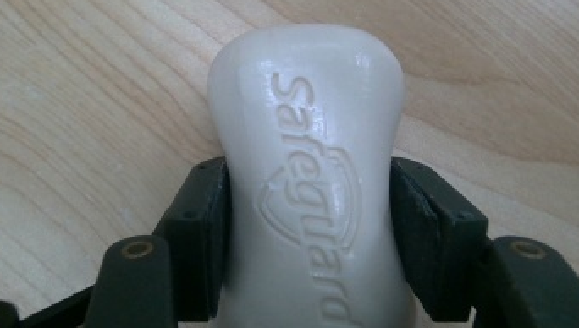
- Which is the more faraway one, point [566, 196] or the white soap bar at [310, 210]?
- point [566, 196]
